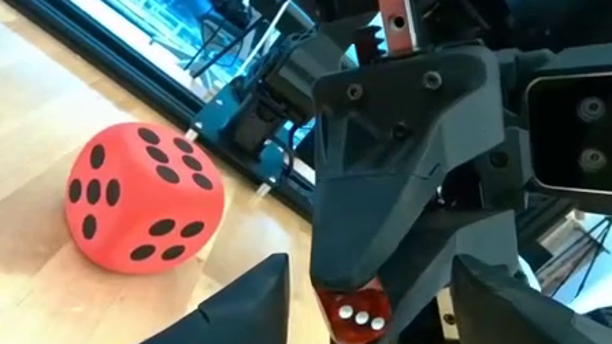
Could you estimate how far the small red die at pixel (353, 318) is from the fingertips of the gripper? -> 1.3 centimetres
